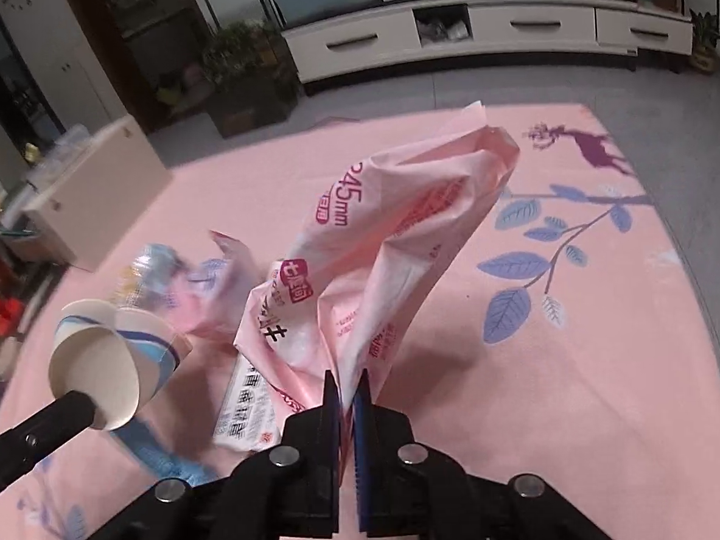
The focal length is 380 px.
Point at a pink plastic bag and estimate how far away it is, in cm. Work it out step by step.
Location: (382, 235)
Edges: (308, 220), (427, 293)
Size in pixels = √((427 - 308)² + (293 - 220)²) = 140 px
Real size ≈ 4.4 cm
Distance from the camera = focal length × real size / size in pixels = 380 × 4.4 / 140 = 11.9 cm
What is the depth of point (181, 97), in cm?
271.5
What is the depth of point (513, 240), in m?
0.25
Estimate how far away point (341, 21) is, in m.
1.38
